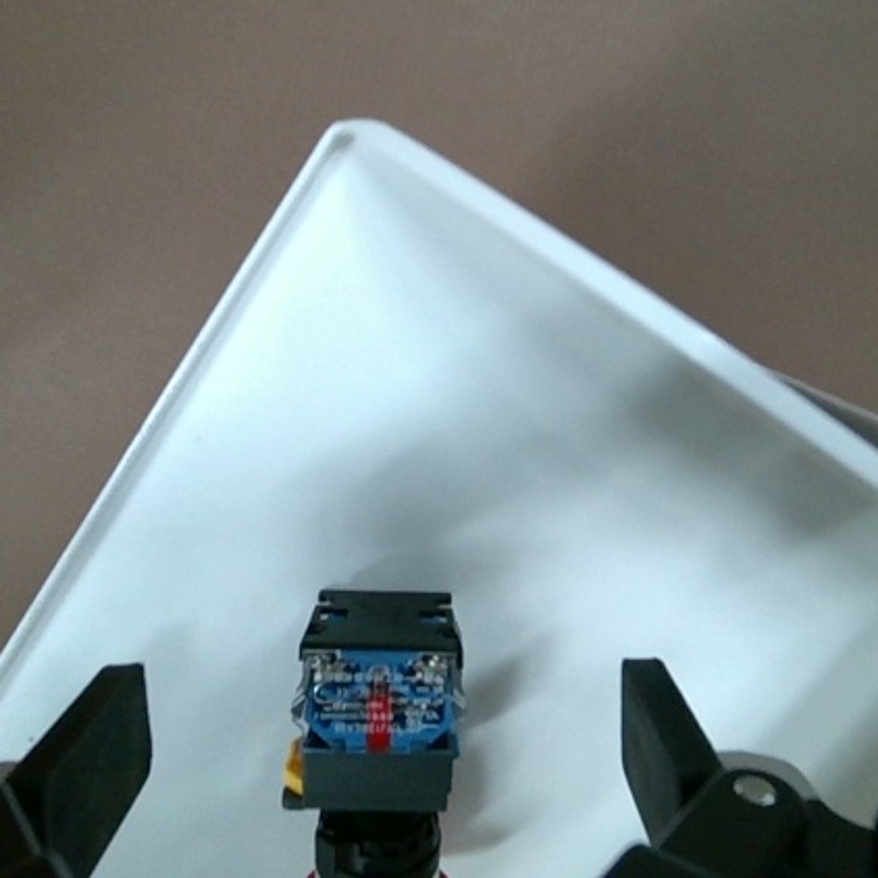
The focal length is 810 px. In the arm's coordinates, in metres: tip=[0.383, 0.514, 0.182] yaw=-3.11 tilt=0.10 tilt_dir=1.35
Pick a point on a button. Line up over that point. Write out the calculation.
Button: pixel (379, 712)
Where the gripper would land: (388, 651)
Offset right in the picture ≈ -0.001 m
Offset up in the picture ≈ -0.012 m
Picture right, in the arm's axes = (cos(yaw), sin(yaw)) = (cos(-3.11), sin(-3.11)) = (-1.000, -0.032)
Picture up, in the arm's axes = (-sin(yaw), cos(yaw)) = (0.032, -1.000)
Move = offset right × picture right + offset up × picture up = -0.001 × (-1.000, -0.032) + (-0.012) × (0.032, -1.000) = (0.001, 0.012) m
Goal = tip + move = (0.383, 0.514) + (0.001, 0.012) = (0.384, 0.526) m
Distance to move = √(0.001² + 0.012²) = 0.012 m
Already lined up (within 0.02 m)? 0.012 < 0.02, so yes
